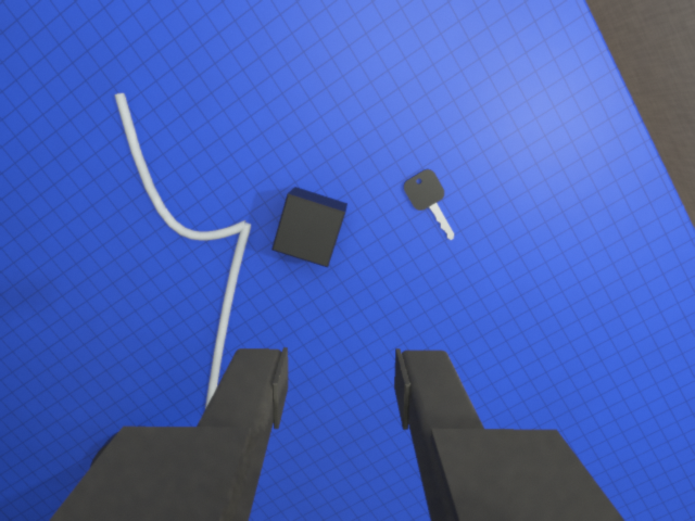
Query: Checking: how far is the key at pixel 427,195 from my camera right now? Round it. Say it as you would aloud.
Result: Thirty-five centimetres
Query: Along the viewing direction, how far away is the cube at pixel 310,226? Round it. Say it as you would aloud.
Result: Thirty-two centimetres
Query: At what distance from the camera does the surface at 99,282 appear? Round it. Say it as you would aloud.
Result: Thirty-eight centimetres
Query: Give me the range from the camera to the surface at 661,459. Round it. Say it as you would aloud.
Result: Forty-one centimetres
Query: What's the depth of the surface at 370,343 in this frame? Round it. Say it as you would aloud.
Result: Thirty-nine centimetres
